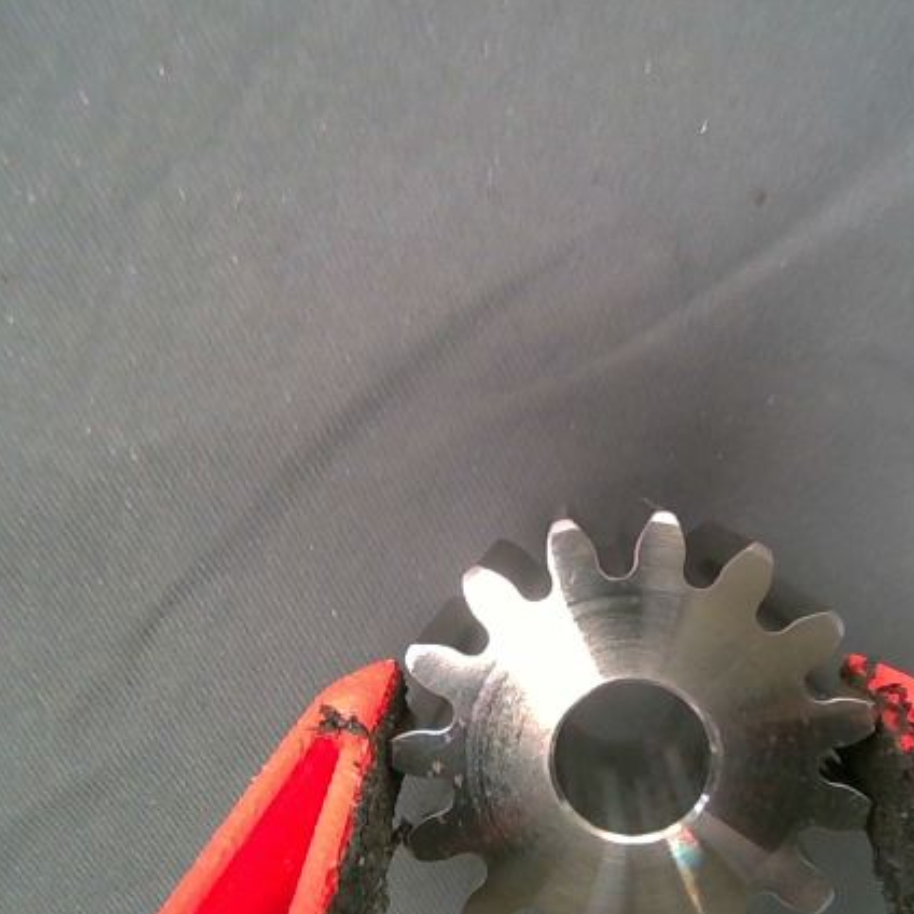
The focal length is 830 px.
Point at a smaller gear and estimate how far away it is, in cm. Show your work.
Location: (630, 766)
Edge pixels: (438, 725), (821, 772)
Size in the image = √((821 − 438)² + (772 − 725)²) = 386 px
Real size ≈ 3.8 cm
Distance from the camera = focal length × real size ÷ size in the image = 830 × 3.8 ÷ 386 = 8.2 cm
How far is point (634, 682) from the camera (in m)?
0.08
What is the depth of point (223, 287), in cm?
12.5
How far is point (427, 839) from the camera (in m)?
0.08
